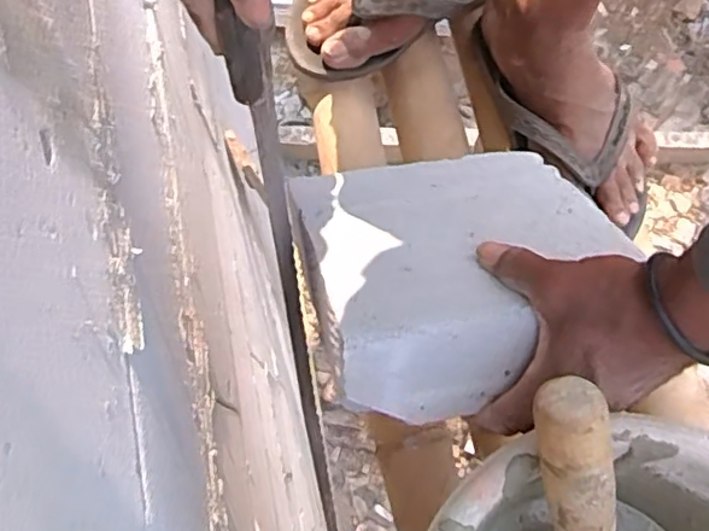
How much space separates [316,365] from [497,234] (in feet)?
7.882

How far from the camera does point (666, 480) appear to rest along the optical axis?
403 mm

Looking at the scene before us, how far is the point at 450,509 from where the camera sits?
1.174ft

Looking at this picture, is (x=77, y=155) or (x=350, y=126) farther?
(x=350, y=126)

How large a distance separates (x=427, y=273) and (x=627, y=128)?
27.3 centimetres

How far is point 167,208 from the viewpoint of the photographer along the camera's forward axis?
0.631m

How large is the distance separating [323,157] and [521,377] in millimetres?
293

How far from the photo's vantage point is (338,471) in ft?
8.962

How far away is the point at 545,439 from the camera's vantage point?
12.87 inches

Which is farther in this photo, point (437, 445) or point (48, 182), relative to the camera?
point (437, 445)

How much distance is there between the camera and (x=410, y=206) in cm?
47.6

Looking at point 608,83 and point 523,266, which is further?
point 608,83

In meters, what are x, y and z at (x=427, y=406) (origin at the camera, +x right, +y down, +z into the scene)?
(0.042, 0.080, 0.395)

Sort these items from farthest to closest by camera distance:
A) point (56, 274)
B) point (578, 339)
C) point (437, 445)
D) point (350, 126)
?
1. point (350, 126)
2. point (437, 445)
3. point (578, 339)
4. point (56, 274)

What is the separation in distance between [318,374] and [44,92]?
2495 millimetres

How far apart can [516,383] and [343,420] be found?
2486 mm

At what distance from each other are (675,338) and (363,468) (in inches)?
101.66

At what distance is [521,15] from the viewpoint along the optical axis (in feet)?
1.775

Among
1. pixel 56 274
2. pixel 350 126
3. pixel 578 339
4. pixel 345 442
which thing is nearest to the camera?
pixel 56 274

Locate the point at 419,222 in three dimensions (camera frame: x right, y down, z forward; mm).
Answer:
(43, -28, 460)

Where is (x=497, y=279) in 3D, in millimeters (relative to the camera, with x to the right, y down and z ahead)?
(81, 8, 390)

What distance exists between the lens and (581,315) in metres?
0.349

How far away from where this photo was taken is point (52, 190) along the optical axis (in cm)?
33.2
